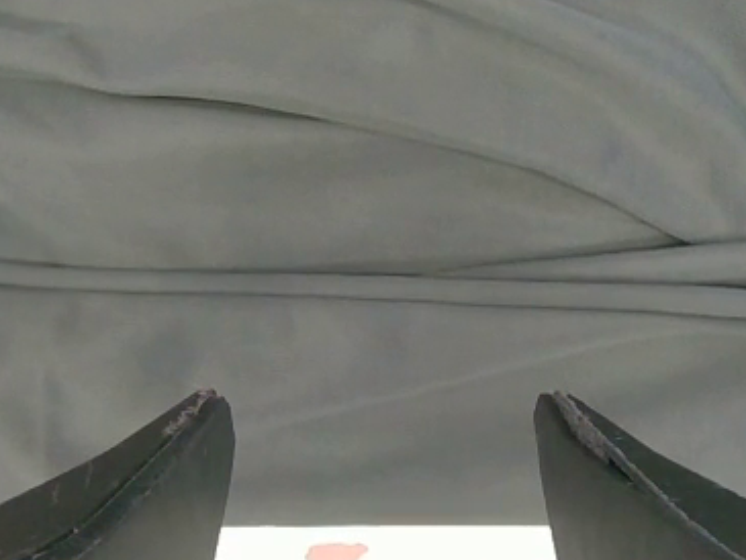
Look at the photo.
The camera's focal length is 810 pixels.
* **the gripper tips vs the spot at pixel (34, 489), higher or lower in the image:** higher
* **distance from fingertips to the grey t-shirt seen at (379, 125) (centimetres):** 10.3
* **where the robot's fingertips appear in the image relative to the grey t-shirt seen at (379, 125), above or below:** below
